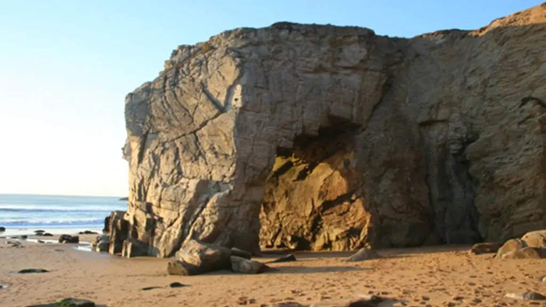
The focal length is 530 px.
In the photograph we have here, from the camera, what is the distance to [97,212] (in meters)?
62.5

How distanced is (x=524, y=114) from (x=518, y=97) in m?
0.67

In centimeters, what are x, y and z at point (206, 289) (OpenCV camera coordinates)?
(-111, 228, 893)

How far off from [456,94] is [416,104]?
132 cm

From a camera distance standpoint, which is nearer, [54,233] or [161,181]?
[161,181]

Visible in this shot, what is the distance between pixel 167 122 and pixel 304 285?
350 inches

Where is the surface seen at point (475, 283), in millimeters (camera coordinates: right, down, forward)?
(3014, 1929, 7934)

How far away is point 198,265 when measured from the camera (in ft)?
36.1

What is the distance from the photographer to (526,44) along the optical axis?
588 inches

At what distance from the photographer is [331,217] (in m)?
17.1

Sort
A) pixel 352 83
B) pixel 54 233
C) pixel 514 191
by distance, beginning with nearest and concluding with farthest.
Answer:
pixel 514 191
pixel 352 83
pixel 54 233

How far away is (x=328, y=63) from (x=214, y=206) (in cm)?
579

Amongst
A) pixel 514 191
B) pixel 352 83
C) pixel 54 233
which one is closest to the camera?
pixel 514 191

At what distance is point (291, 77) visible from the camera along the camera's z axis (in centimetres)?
1614

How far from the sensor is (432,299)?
7.00m

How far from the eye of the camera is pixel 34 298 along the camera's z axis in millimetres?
8836

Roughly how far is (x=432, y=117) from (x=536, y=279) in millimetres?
9184

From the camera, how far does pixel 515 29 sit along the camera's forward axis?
15.3 metres

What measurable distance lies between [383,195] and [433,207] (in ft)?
5.55

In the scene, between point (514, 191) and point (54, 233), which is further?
point (54, 233)

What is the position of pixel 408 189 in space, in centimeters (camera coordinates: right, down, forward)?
(418, 111, 1645)

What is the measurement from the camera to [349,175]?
16.6 metres

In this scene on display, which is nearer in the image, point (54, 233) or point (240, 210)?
point (240, 210)
